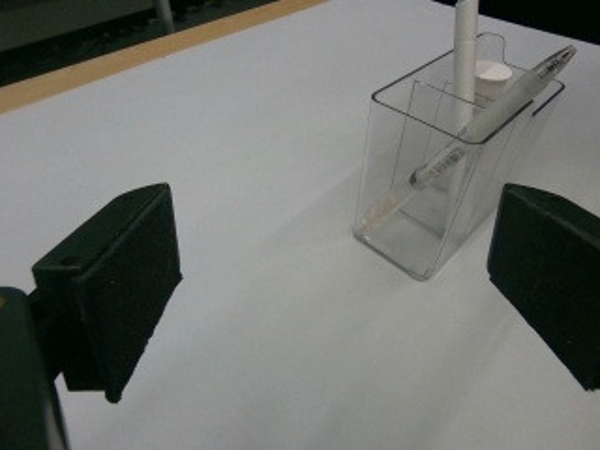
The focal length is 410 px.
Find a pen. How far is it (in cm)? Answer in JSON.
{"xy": [535, 79], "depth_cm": 18.3}
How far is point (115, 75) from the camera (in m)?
0.437
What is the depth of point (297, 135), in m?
0.360
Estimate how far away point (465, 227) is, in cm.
24.5
